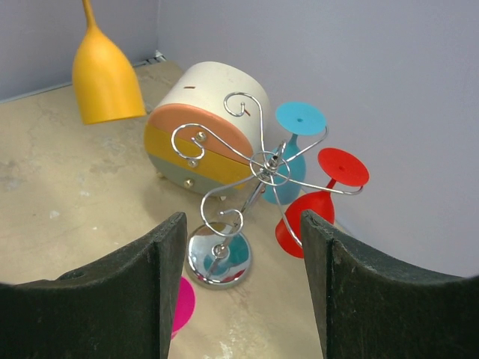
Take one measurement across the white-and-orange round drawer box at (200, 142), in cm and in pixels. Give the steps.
True span ≈ 27.8 cm
Edges: (182, 185), (233, 67)
Span in pixels = √((233 - 182)² + (185 - 67)²) = 129 px
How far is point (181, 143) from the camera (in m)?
0.566
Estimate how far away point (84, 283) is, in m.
0.062
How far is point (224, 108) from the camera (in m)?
0.523
